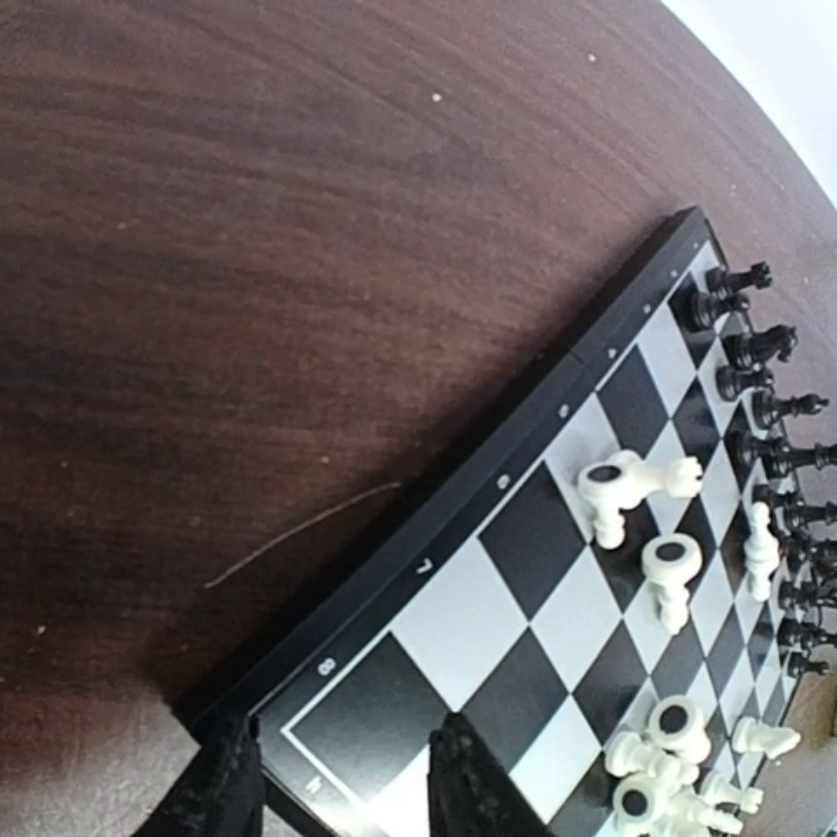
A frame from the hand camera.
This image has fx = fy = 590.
Input: What left/right and up/down correction puts the white pawn at <616, 483> dead ahead of the jaws?
Output: right by 7.4 cm, up by 1.3 cm
Input: Left or right: where is the board at <489, 611> relative to the jaws?
Output: right
Input: How far must the end effector travel sideways and vertically to aim directly at the black chessmen at <748, 349>?
Output: right by 17.4 cm, up by 3.4 cm
Input: Distance from the end of the fingers to the tiny turned white chessmen at <764, 553>, please.
Output: 21.1 cm
Input: The white pawn at <616, 483> — depth?
Output: 14.9 cm
